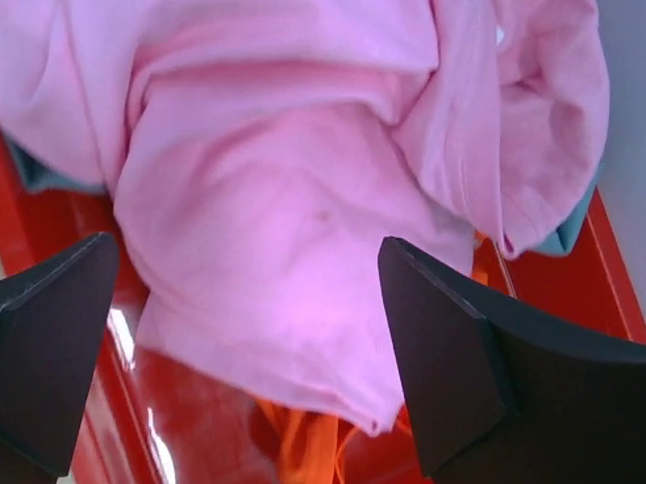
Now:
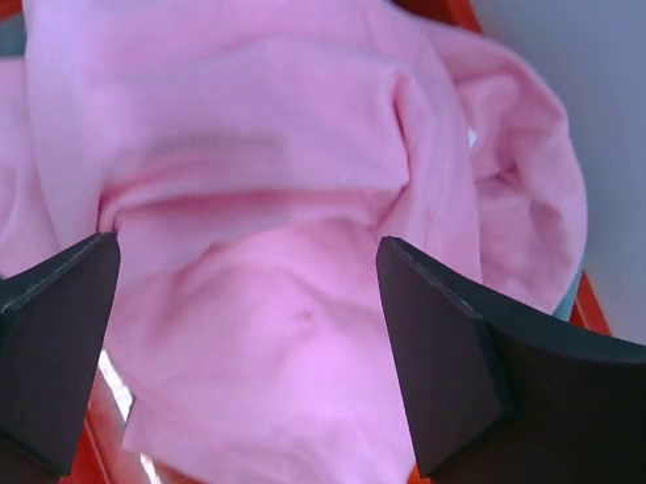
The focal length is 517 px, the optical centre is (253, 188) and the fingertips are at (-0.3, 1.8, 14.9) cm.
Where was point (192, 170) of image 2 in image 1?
[225, 36]
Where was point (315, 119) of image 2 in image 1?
out of view
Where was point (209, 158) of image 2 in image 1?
[240, 27]
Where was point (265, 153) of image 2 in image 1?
[298, 22]
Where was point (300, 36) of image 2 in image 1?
out of view
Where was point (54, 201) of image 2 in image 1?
[87, 64]
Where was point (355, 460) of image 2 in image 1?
[362, 364]
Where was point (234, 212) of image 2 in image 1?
[264, 84]
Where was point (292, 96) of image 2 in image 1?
out of view
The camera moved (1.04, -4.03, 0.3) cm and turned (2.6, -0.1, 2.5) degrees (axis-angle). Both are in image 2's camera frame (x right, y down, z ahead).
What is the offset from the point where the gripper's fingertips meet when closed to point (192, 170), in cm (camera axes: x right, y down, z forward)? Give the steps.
In image 1: (225, 36)
Lens distortion: small
Without the rotation = (225, 36) rotated by (-2.6, 0.1, -2.5) degrees = (220, 62)
Parallax in y = 62 - 170 = -108 px
Pixels from centre = 62 - 188 = -126 px
Depth = (focal length * move down - pixels from centre * move ahead) / parallax = (517 * (-4.03) - (-126) * 0.3) / (-108) = (-2083.51 - (-37.8)) / (-108) = -2045.71 / (-108) = 18.9 cm
Right of the camera = (x - centre x) * depth / focal length = (192 - 253) * 18.9 / 517 = -2.2 cm
Down from the camera = (y - centre y) * depth / focal length = (170 - 188) * 18.9 / 517 = -0.7 cm
Offset = (right, down, depth) - fingertips = (-2.2, -0.7, 18.9) - (-0.3, 1.8, 14.9) = (-1.9, -2.5, 4.0) cm
Is that point where the fingertips would close? no
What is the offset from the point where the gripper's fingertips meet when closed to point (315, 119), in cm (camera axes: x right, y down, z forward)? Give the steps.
In image 1: out of view, so can't triangulate
Depth ~ 19.5 cm
Right of the camera = (x - centre x) * depth / focal length = (315 - 253) * 19.5 / 517 = 2.3 cm
Down from the camera = (y - centre y) * depth / focal length = (119 - 188) * 19.5 / 517 = -2.6 cm
Offset = (right, down, depth) - fingertips = (2.3, -2.6, 19.5) - (-0.3, 1.8, 14.9) = (2.6, -4.4, 4.6) cm
Is that point where the fingertips would close? no
